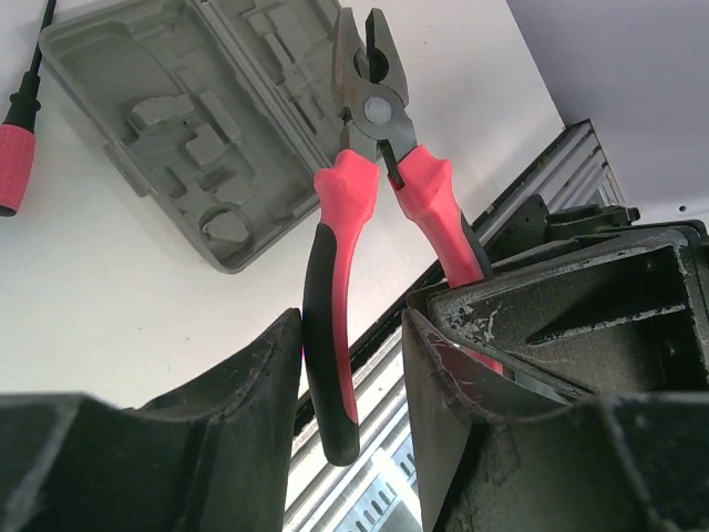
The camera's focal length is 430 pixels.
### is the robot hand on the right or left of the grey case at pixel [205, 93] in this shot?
right

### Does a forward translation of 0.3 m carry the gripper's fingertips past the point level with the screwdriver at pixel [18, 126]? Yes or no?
yes

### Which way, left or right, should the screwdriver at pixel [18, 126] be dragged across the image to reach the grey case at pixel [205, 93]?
right

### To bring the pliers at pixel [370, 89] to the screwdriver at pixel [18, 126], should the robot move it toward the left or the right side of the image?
left

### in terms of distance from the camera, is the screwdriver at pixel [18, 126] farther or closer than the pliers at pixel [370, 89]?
farther

